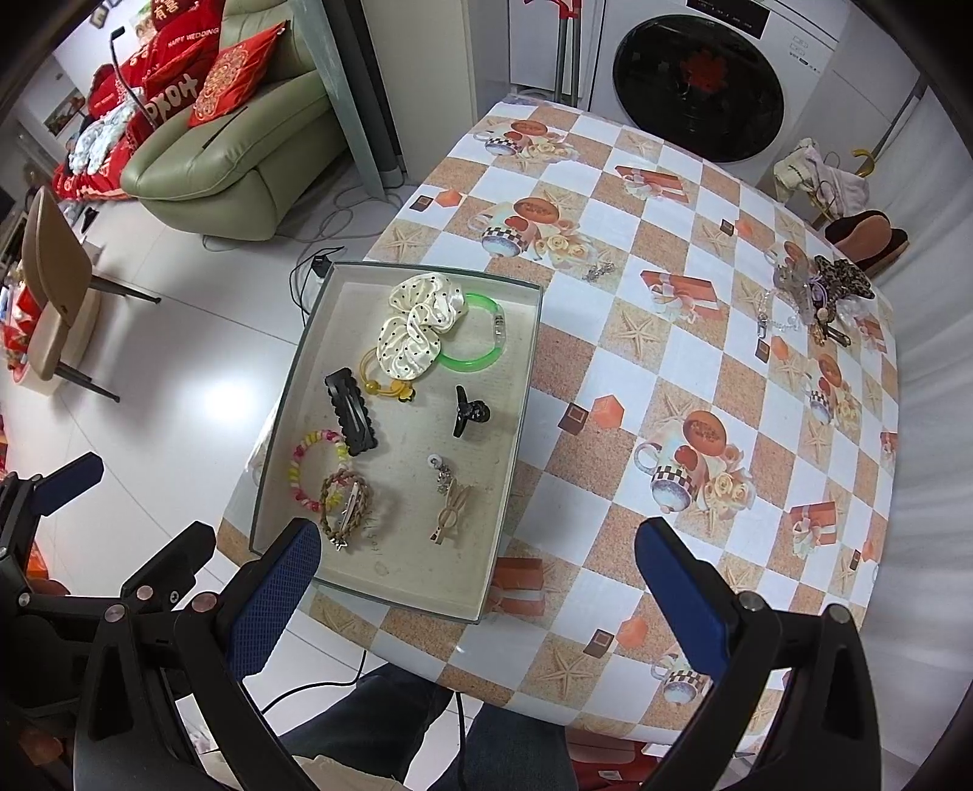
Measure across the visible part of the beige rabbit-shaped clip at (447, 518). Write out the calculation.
True size ≈ 5.2 cm
Opposite edges: (439, 543), (460, 484)
Size in the image = √((460 − 439)² + (543 − 484)²) = 63 px
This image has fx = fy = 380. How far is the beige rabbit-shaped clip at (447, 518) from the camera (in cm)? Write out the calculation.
Depth = focal length × true size / size in the image = 380 × 5.2 / 63 = 31.4 cm
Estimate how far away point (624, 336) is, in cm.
34.1
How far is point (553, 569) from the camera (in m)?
0.297
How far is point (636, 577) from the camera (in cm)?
29.0
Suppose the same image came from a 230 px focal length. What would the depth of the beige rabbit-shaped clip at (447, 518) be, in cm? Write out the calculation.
Depth = focal length × true size / size in the image = 230 × 5.2 / 63 = 19.0 cm
